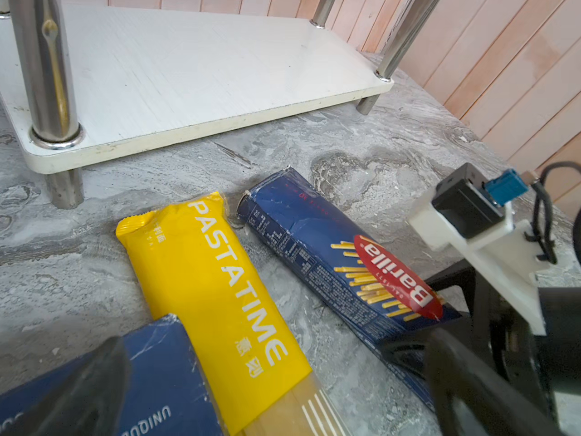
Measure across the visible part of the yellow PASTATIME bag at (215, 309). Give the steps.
Physical size ≈ 14.5 cm
Edge pixels: (162, 208), (266, 408)
Apparent size = √((266 − 162)² + (408 − 208)²) = 225 px
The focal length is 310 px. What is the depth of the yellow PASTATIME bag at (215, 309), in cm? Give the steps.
Depth = focal length × physical size / apparent size = 310 × 14.5 / 225 = 20.0 cm
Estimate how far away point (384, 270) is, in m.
0.24
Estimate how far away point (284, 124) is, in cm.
42.7
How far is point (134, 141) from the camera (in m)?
0.23
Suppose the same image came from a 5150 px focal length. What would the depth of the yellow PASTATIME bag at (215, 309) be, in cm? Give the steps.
Depth = focal length × physical size / apparent size = 5150 × 14.5 / 225 = 331.9 cm
